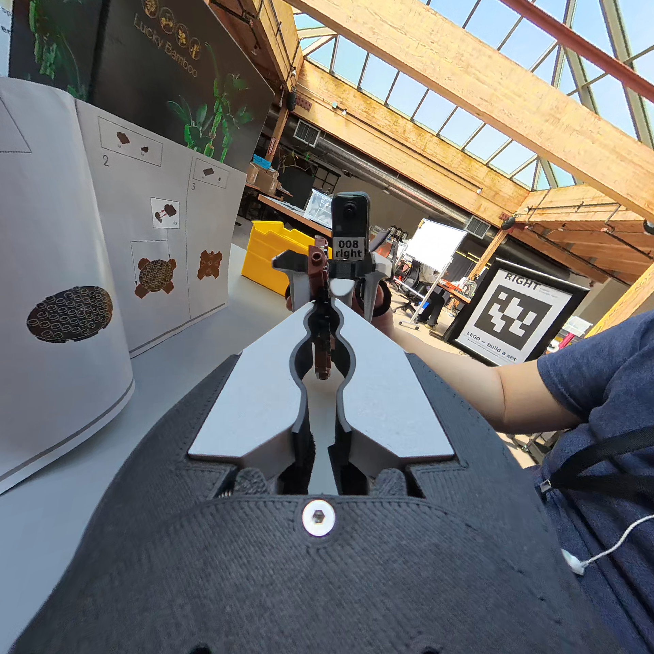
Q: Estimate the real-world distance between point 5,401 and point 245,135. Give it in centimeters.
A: 31.0
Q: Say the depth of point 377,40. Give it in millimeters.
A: 3248
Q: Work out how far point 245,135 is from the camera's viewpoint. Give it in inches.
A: 12.0
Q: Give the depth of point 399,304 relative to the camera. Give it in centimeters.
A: 497.3
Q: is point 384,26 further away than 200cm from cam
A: Yes
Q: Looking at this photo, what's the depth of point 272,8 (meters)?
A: 4.464
